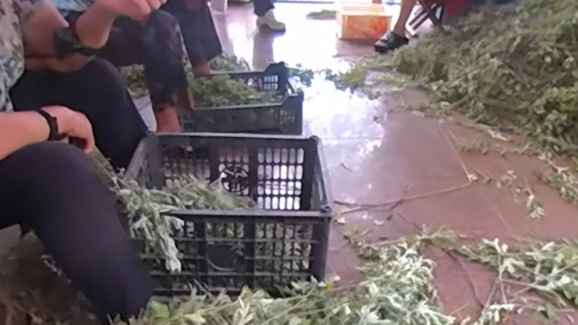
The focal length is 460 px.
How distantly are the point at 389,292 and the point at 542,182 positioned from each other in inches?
37.89

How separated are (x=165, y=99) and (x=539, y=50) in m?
1.683

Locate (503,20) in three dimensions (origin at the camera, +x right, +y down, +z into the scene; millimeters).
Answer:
(1162, -770, 2466)

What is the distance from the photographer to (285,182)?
133.3 cm

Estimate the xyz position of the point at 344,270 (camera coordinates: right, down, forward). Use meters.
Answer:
(0.151, 0.293, 1.236)

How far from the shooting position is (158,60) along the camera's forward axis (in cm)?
145.3

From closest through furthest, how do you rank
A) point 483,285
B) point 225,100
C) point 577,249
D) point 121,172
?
point 121,172 < point 483,285 < point 577,249 < point 225,100

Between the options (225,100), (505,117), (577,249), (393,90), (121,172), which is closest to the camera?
(121,172)

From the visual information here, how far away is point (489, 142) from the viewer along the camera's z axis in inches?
74.47

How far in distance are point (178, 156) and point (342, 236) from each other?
1.734 ft

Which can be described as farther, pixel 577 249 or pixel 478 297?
pixel 577 249

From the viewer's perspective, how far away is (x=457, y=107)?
2129 millimetres

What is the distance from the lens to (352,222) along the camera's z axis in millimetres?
1402

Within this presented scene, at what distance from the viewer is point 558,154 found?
6.097ft

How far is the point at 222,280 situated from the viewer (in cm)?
108.9

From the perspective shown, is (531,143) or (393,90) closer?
(531,143)

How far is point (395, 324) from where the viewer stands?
99.6cm

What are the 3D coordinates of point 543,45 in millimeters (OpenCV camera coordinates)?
(1173, -538, 2097)

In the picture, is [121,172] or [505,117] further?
[505,117]

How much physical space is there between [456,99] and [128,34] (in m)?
1.494

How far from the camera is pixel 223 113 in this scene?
1762 millimetres

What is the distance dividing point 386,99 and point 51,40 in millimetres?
1551

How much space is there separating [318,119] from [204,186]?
1.158 metres
